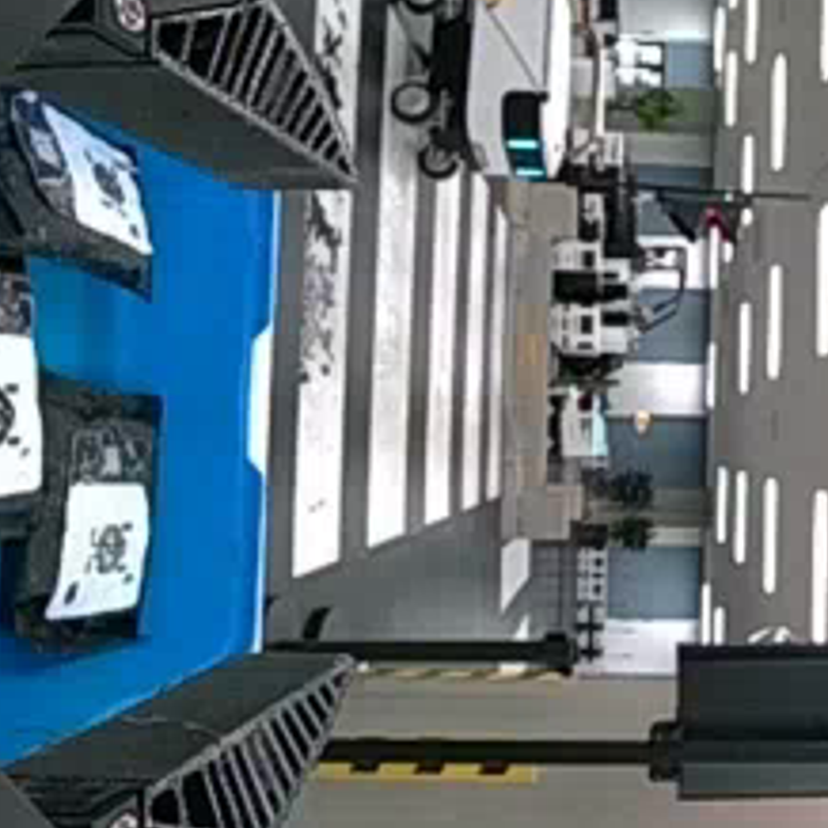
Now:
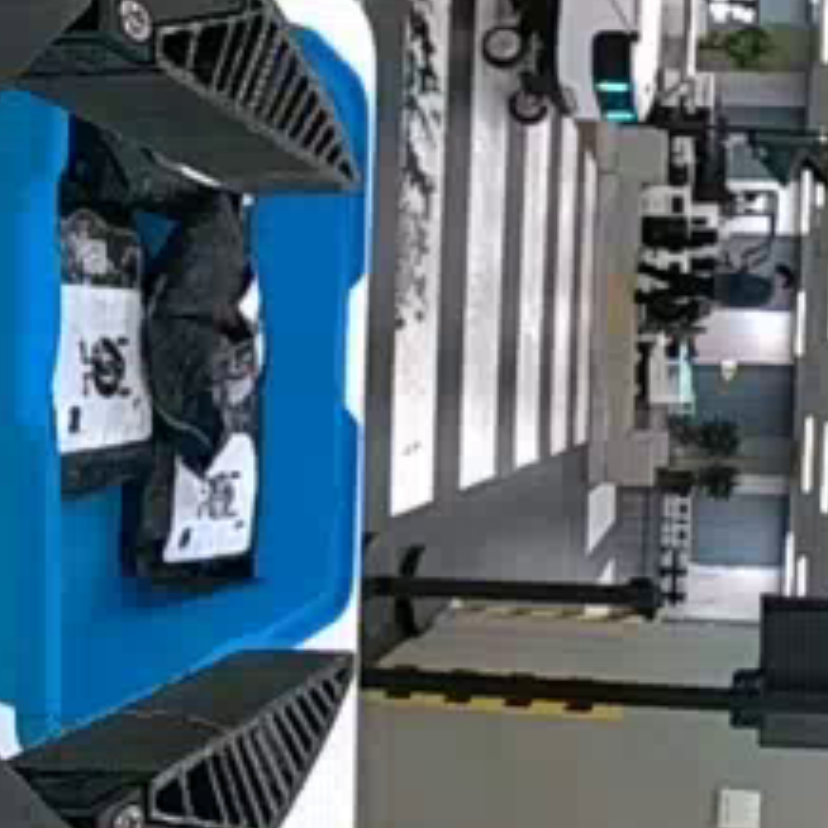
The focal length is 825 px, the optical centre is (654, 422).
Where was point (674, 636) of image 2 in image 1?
[590, 692]
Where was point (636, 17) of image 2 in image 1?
[545, 77]
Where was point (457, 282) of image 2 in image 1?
[365, 336]
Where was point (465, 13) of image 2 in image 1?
[374, 70]
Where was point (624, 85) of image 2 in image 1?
[534, 143]
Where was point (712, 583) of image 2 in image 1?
[628, 637]
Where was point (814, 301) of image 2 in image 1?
[724, 354]
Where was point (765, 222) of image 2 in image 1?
[674, 276]
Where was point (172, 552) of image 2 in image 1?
[56, 609]
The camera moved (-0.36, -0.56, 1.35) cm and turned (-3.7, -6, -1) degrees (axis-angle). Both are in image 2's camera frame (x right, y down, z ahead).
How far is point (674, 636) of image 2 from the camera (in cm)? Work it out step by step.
In image 1: (590, 692)
Lens distortion: small
With the camera's turn undone = (590, 692) rotated by (3.7, 6, 1) degrees = (673, 633)
Disparity in y = 633 − 636 = -3 px, too small to triangulate
Depth ≈ 313.6 cm
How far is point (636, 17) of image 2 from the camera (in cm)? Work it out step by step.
In image 1: (545, 77)
Lens distortion: small
With the camera's turn undone = (545, 77) rotated by (3.7, 6, 1) degrees = (637, 15)
Disparity in y = 15 − 17 = -2 px, too small to triangulate
Depth ≈ 349.6 cm
